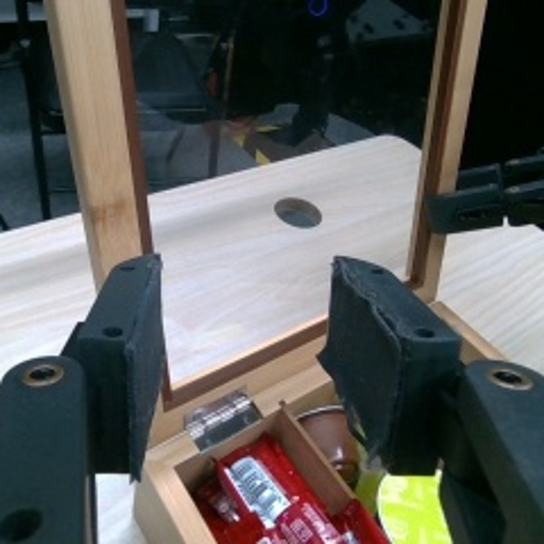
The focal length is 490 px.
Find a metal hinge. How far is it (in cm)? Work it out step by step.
Location: (218, 420)
Edge pixels: (190, 434), (253, 403)
Apparent span = √((253 − 190)² + (434 − 403)²) = 70 px
Physical span ≈ 3.7 cm
Depth = focal length × physical span / apparent span = 490 × 3.7 / 70 = 25.9 cm
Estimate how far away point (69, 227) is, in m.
0.44
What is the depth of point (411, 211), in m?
0.30
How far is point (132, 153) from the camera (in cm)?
17.7
